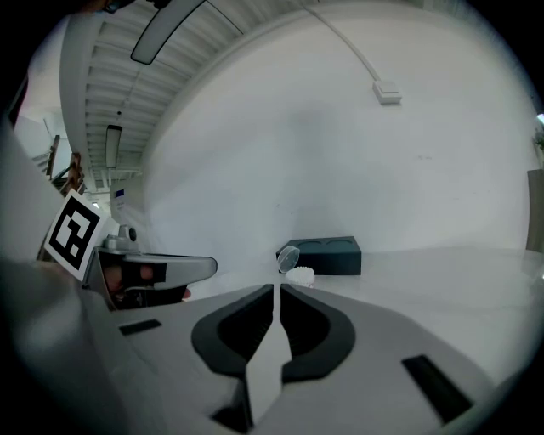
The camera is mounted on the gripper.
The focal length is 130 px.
the depth at the container @ x=300, y=273? I need it in cm. No need to be exact. -> 23 cm.
i need the depth for the surface at x=203, y=234
I need it in cm. No need to be exact. -> 79 cm.
Need to know the nearer one: the surface at x=379, y=142 or the surface at x=240, y=138. -> The surface at x=379, y=142.
What is the direct line distance between the container @ x=300, y=273 and the surface at x=379, y=142? I need it in cm. No need to be exact. -> 49 cm.
Farther one, the surface at x=223, y=209 or the surface at x=261, y=270? -> The surface at x=223, y=209.
Q: distance between the surface at x=261, y=270 and the surface at x=223, y=209? I need it in cm. No need to be exact. -> 40 cm.
Are the camera and the surface at x=274, y=194 separated by more than 30 cm? -> Yes.
Looking at this photo, what's the depth of the surface at x=262, y=133? I need it in cm. No need to be exact. -> 51 cm.
